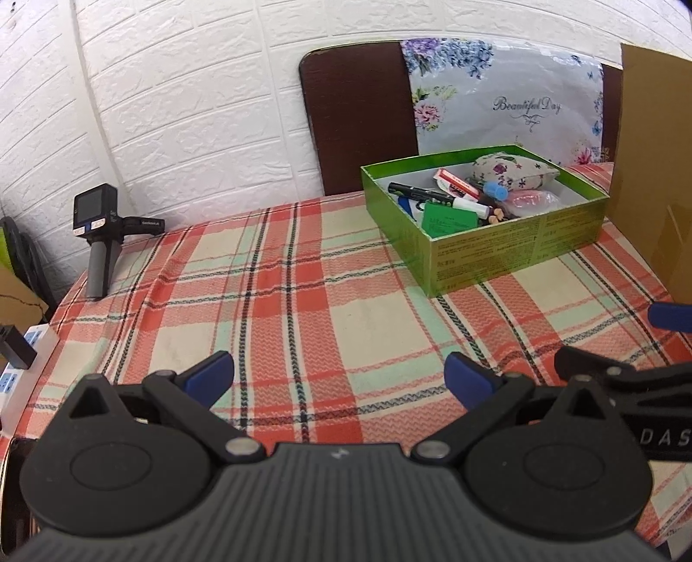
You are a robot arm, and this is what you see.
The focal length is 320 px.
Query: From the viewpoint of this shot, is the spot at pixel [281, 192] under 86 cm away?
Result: yes
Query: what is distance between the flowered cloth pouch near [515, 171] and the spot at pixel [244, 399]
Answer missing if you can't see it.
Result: around 36.6 cm
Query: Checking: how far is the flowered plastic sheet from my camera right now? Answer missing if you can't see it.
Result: around 42.5 cm
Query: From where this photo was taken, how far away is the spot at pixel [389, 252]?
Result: around 35.2 cm
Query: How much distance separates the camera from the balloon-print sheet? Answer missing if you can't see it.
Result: missing
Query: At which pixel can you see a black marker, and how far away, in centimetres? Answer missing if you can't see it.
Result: [415, 191], 35.9 cm
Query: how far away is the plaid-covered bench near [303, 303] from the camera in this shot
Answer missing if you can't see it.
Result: around 31.2 cm
